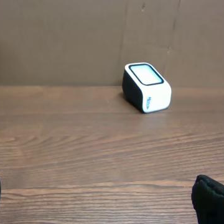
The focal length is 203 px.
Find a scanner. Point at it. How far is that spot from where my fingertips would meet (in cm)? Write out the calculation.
Where the fingertips would meet: at (91, 184), depth ~ 9.5 cm
Scanner: at (147, 87), depth ~ 47.8 cm
Forward = object depth - fingertip depth = 47.8 - 9.5 = 38.3 cm
Right of the fingertips ~ 12.8 cm
Down from the fingertips ~ -9.2 cm
Total distance = sqrt(forward**2 + right**2 + down**2) = sqrt(38.3**2 + 12.8**2 + (-9.2)**2) = 41.4 cm
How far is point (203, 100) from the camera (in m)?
0.58
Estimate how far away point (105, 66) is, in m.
0.61
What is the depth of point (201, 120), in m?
0.48
